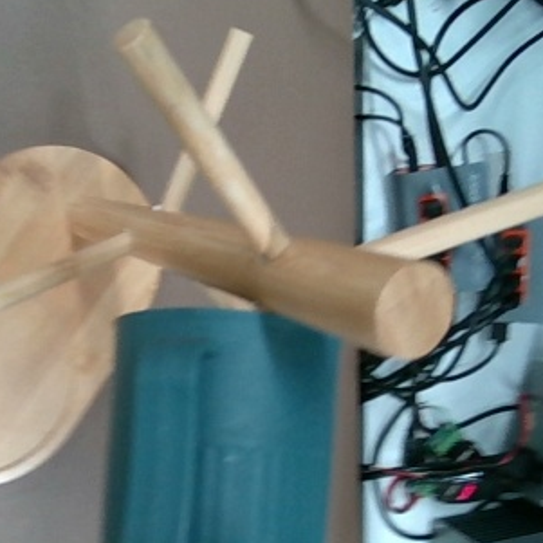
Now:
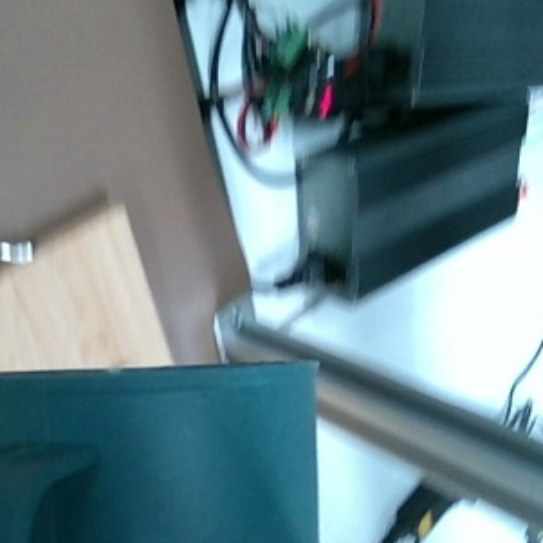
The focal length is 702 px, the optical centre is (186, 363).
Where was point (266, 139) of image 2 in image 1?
[408, 505]
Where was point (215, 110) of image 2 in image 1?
[370, 476]
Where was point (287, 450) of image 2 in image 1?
moved
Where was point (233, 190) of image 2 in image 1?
[369, 533]
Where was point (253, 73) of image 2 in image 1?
[409, 454]
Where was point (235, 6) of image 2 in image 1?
[408, 406]
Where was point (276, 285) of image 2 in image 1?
out of view
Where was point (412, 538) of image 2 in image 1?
out of view
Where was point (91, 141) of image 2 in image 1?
hidden
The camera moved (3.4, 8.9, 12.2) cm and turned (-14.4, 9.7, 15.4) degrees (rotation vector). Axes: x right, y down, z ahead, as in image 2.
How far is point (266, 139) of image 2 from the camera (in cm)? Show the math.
Same point in image 1: (408, 505)
Lens distortion: small
Without the rotation = (408, 505) rotated by (14.4, -9.7, -15.4) degrees = (287, 281)
Disparity in y = 281 - 139 = 142 px
Pixels from centre = 281 - 363 = -82 px
Depth = (focal length * move down - pixels from centre * move ahead) / disparity = (702 * 8.9 - (-82) * 12.2) / 142 = (6247.8 - (-1000.4)) / 142 = 7248.2 / 142 = 51.0 cm
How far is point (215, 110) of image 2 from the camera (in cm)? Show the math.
Same point in image 1: (370, 476)
Lens distortion: small
Without the rotation = (370, 476) rotated by (14.4, -9.7, -15.4) degrees = (247, 264)
Disparity in y = 264 - 110 = 154 px
Pixels from centre = 264 - 363 = -99 px
Depth = (focal length * move down - pixels from centre * move ahead) / disparity = (702 * 8.9 - (-99) * 12.2) / 154 = (6247.8 - (-1207.8)) / 154 = 7455.6 / 154 = 48.4 cm
